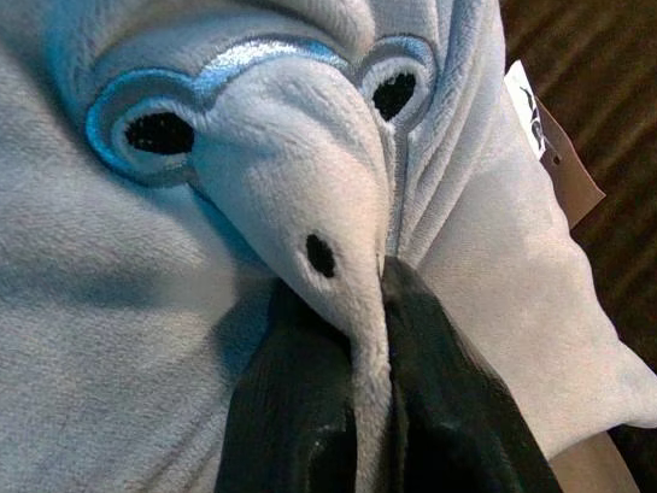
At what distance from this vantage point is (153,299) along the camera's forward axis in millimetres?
77

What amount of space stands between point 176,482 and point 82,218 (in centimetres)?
4.5

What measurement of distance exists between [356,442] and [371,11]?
6.3cm

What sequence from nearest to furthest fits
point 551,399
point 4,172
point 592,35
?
point 4,172, point 551,399, point 592,35

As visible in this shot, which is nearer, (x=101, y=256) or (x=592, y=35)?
(x=101, y=256)

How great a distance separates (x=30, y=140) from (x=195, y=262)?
2.9 centimetres

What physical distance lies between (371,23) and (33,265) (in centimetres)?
6.1

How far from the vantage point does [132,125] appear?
65mm

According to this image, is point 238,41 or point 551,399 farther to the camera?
point 551,399

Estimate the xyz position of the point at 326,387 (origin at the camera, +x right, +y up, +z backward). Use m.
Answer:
(0.000, -0.018, -0.062)

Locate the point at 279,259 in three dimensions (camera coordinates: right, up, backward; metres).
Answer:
(-0.007, -0.002, -0.070)

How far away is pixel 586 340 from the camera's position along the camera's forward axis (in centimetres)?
12.5

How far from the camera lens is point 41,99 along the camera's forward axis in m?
0.06

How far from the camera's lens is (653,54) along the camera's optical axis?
20.08 inches

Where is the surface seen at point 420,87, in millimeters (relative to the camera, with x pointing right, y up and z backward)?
(17, 29, -89)

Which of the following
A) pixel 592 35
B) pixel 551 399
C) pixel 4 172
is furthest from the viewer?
pixel 592 35

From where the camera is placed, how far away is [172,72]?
62 millimetres

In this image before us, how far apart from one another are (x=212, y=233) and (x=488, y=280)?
0.241 ft

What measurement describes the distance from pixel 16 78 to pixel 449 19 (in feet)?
0.23

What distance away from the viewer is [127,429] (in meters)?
0.08

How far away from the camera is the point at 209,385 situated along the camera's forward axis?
0.269ft

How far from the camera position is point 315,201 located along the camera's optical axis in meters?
0.07
